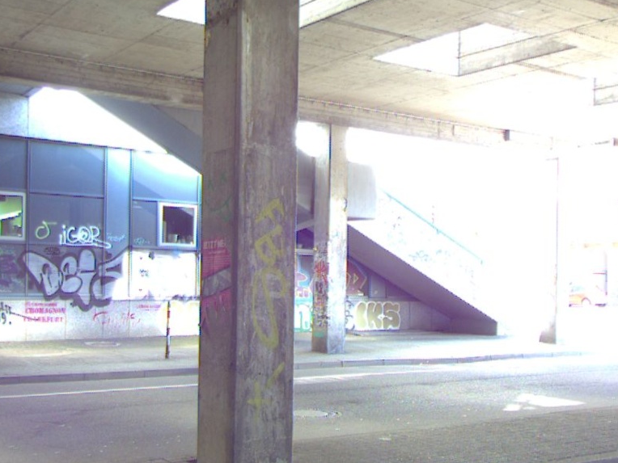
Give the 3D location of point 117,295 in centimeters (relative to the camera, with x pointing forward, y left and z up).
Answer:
(1716, 422, -135)

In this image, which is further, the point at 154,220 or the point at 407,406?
the point at 154,220

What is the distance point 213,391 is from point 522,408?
4.31 m

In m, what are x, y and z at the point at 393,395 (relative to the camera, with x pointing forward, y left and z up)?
(9.98, -1.04, -1.97)

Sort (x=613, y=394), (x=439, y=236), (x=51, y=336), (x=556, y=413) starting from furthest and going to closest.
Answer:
(x=439, y=236) → (x=51, y=336) → (x=613, y=394) → (x=556, y=413)

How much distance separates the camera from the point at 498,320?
21804 mm

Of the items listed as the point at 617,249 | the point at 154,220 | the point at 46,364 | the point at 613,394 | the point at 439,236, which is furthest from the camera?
the point at 617,249

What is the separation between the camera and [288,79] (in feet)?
18.5

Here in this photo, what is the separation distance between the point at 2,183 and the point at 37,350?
12.6 ft

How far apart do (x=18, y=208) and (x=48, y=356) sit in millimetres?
4261

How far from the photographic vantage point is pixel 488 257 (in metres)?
24.3

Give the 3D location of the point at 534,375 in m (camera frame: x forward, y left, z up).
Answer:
(12.40, -3.39, -2.12)

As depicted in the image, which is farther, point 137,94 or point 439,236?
point 439,236

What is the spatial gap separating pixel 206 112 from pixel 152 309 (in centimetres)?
1277

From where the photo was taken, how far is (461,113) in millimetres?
17981

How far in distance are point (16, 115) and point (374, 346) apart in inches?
338

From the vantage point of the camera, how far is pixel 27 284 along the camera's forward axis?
1597 cm

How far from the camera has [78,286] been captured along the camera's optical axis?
1661 centimetres

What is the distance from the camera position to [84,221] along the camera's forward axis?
1678cm

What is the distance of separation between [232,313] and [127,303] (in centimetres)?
1271

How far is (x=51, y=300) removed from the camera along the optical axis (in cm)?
1629

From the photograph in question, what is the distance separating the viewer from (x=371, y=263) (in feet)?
69.3

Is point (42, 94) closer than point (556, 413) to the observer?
No
